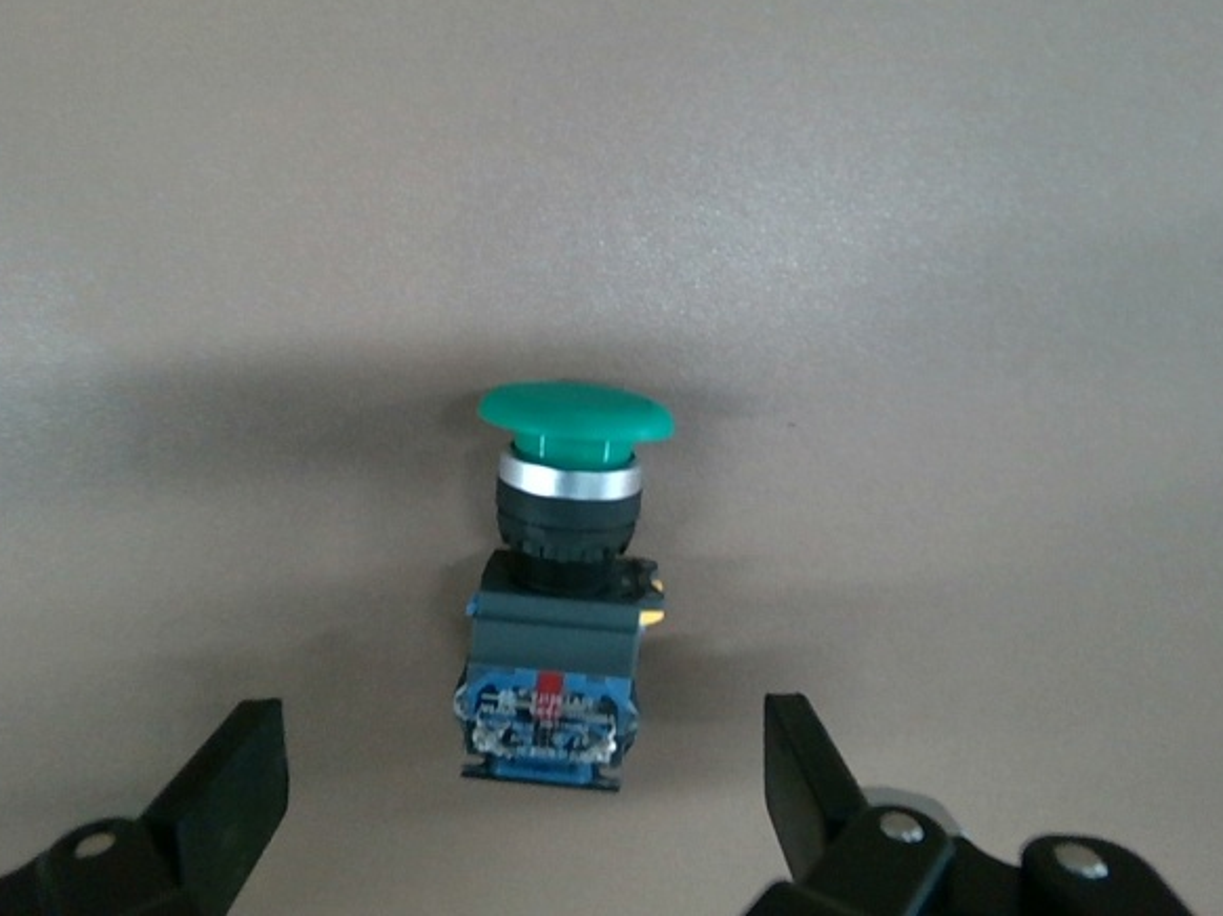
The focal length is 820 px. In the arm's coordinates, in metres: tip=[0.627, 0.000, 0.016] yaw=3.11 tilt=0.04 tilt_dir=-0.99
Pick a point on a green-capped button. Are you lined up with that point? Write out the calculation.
Green-capped button: pixel (576, 427)
Where the gripper would land: (525, 709)
Offset right in the picture ≈ 0.011 m
Offset up in the picture ≈ 0.057 m
Picture right, in the arm's axes = (cos(yaw), sin(yaw)) = (cos(3.11), sin(3.11)) = (-1.000, 0.032)
Picture up, in the arm's axes = (-sin(yaw), cos(yaw)) = (-0.032, -1.000)
Move = offset right × picture right + offset up × picture up = 0.011 × (-1.000, 0.032) + 0.057 × (-0.032, -1.000) = (-0.013, -0.057) m
New position = tip + move = (0.627, 0.000) + (-0.013, -0.057) = (0.614, -0.057) m
Length of the move = √((-0.013)² + (-0.057)²) = 0.058 m
Lined up (within 0.02 m)? 0.058 ≥ 0.02, so no
